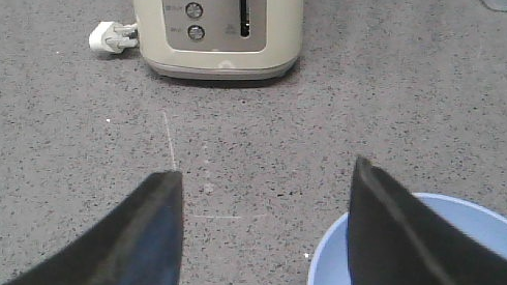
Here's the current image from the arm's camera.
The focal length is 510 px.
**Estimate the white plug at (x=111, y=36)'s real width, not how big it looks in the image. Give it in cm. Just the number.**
3.9

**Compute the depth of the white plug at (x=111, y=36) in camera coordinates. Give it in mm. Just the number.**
493

